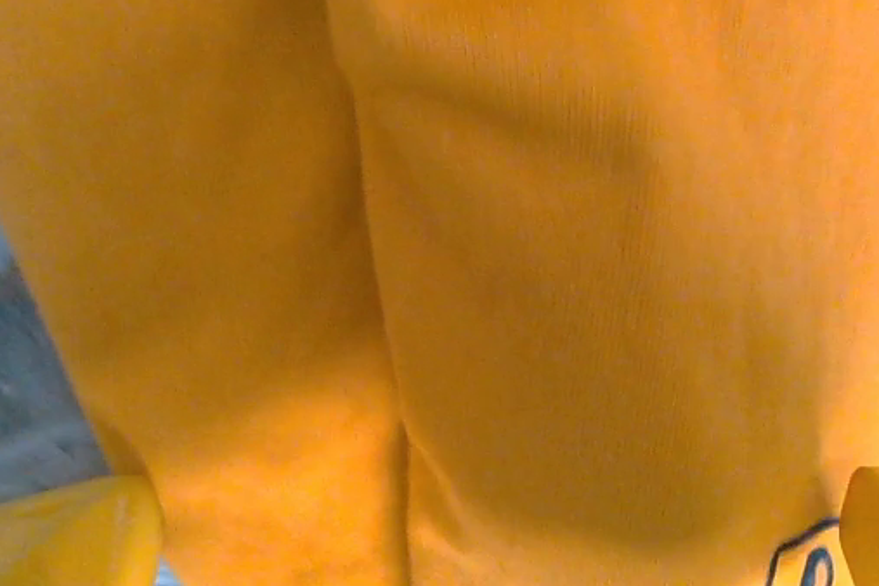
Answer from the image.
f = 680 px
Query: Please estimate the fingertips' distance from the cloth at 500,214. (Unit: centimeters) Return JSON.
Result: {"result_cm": 4.2}
